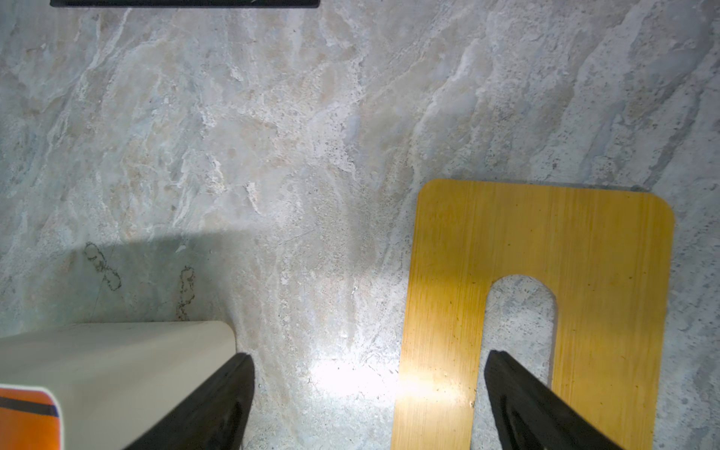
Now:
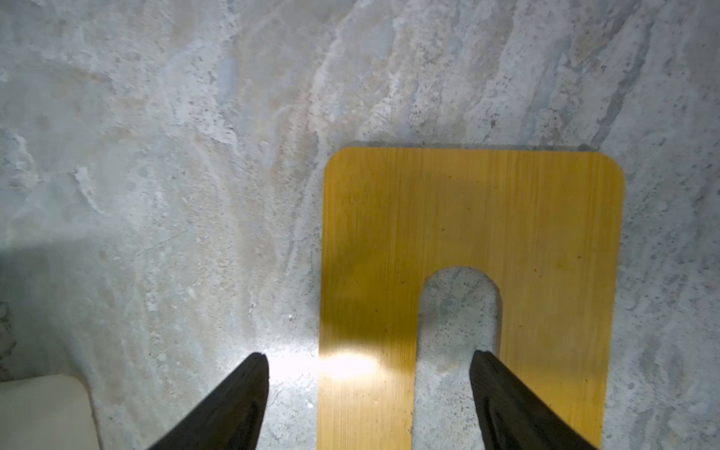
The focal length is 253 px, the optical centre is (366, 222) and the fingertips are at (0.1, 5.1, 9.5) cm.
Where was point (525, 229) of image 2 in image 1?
[580, 250]
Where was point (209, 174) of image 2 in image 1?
[334, 192]
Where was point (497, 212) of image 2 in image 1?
[556, 234]
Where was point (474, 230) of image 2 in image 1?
[535, 248]
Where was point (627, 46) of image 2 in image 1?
[678, 109]
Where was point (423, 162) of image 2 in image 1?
[495, 192]
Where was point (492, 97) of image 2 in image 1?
[555, 146]
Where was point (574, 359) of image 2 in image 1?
[625, 365]
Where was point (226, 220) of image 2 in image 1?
[342, 225]
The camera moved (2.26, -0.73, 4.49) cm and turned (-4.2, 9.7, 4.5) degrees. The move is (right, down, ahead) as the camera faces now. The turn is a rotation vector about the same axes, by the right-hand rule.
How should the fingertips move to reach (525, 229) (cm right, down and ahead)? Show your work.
Same point in image 1: (580, 250)
Lens distortion: small, but non-square pixels can throw off triangulation
Estimated depth: about 11.1 cm
Right of the camera = (x - centre x) * depth / focal length = (525 - 366) * 11.1 / 253 = 7.0 cm
Down from the camera = (y - centre y) * depth / focal length = (229 - 222) * 11.1 / 253 = 0.3 cm
From the fingertips = (right, down, depth) - fingertips = (7.0, 0.3, 11.1) - (0.1, 5.1, 9.5) = (6.9, -4.8, 1.6) cm
Is that point where the fingertips would close? no
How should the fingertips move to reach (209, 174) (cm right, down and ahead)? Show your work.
Same point in image 1: (334, 192)
Lens distortion: small
Corrected for the turn = (334, 192) rotated by (4.2, -9.7, -4.5) degrees = (285, 176)
Disparity in x = 285 - 209 = 76 px
Pixels from centre = 285 - 366 = -81 px
Depth = (focal length * move right - pixels from centre * move ahead) / disparity = (253 * 2.26 - (-81) * 4.49) / 76 = (571.78 - (-363.69)) / 76 = 935.47 / 76 = 12.3 cm
Right of the camera = (x - centre x) * depth / focal length = (209 - 366) * 12.3 / 253 = -7.6 cm
Down from the camera = (y - centre y) * depth / focal length = (174 - 222) * 12.3 / 253 = -2.3 cm
From the fingertips = (right, down, depth) - fingertips = (-7.6, -2.3, 12.3) - (0.1, 5.1, 9.5) = (-7.7, -7.4, 2.8) cm
Is that point where the fingertips would close? no
